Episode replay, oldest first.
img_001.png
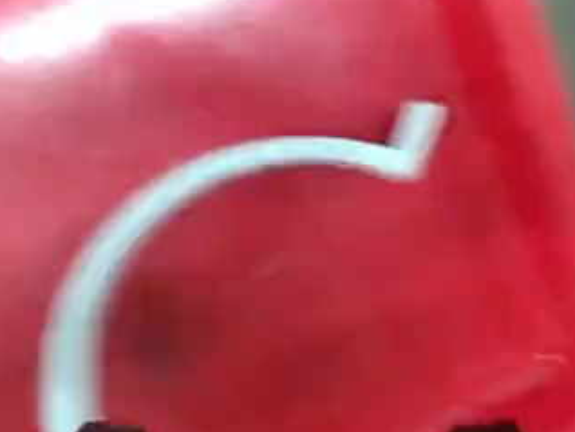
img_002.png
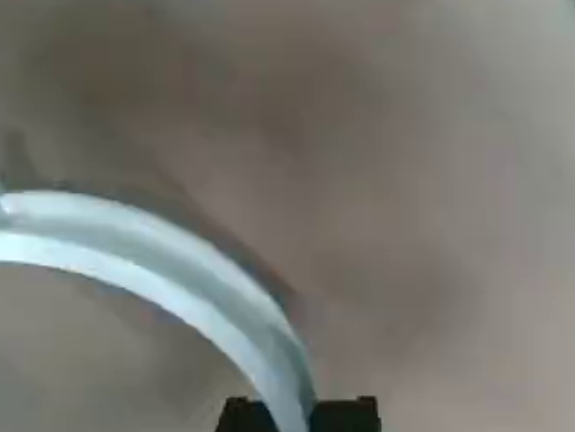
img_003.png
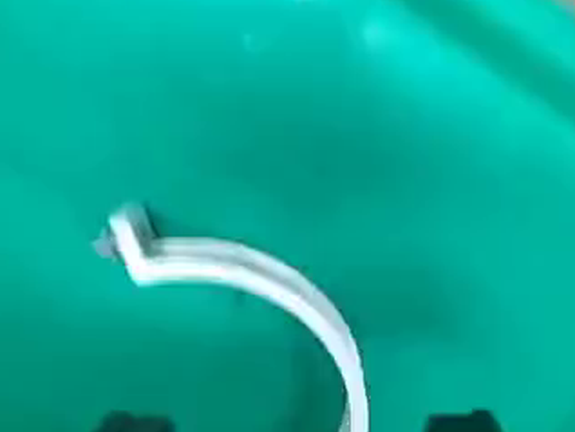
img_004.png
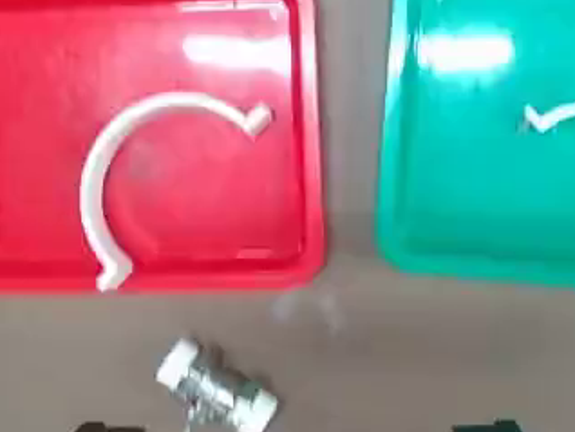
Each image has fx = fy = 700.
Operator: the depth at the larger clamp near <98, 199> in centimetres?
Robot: The larger clamp near <98, 199> lies at roughly 62.2 cm from the camera.
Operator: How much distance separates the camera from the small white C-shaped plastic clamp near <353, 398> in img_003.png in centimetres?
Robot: In camera coordinates, the small white C-shaped plastic clamp near <353, 398> in img_003.png has a depth of 23.5 cm.
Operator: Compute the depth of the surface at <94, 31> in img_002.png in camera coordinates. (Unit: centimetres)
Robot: The camera is separated from the surface at <94, 31> in img_002.png by 15.5 cm.
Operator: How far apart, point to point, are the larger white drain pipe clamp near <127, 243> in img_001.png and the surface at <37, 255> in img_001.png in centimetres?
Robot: The surface at <37, 255> in img_001.png lies at a distance from the larger white drain pipe clamp near <127, 243> in img_001.png of about 4.1 cm.
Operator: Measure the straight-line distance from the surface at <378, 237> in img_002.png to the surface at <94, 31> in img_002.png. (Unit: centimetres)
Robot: Between the surface at <378, 237> in img_002.png and the surface at <94, 31> in img_002.png, the distance is 8.1 cm.
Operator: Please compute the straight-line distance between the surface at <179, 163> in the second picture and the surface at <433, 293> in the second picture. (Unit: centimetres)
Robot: The surface at <179, 163> in the second picture and the surface at <433, 293> in the second picture are 7.3 cm apart.
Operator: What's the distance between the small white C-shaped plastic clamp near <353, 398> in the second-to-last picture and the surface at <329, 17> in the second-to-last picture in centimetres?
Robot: distance from the small white C-shaped plastic clamp near <353, 398> in the second-to-last picture to the surface at <329, 17> in the second-to-last picture is roughly 12.6 cm
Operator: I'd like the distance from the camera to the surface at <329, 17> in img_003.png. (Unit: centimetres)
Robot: The distance between the camera and the surface at <329, 17> in img_003.png comes out to 22.0 cm.
